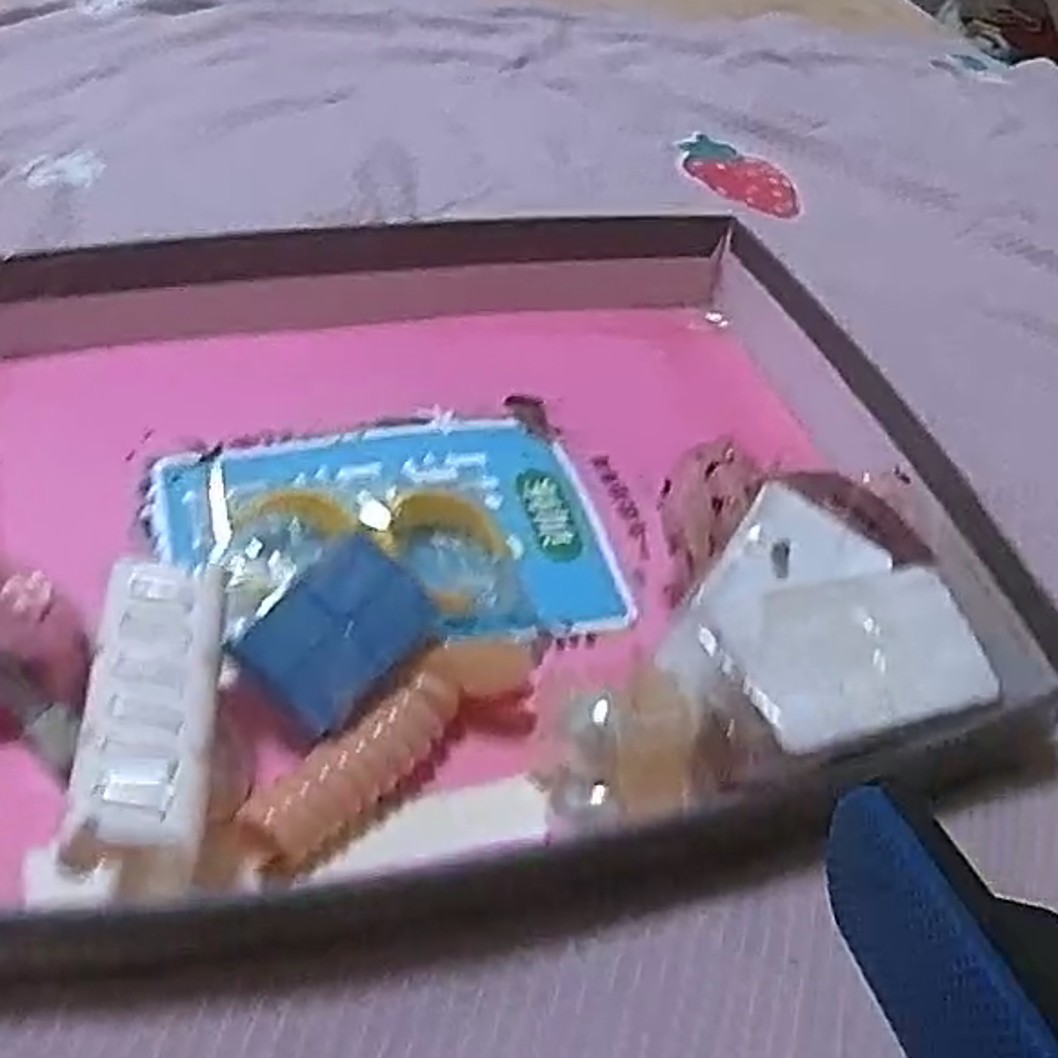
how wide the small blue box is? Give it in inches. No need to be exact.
1
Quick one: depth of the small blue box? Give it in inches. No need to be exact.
10
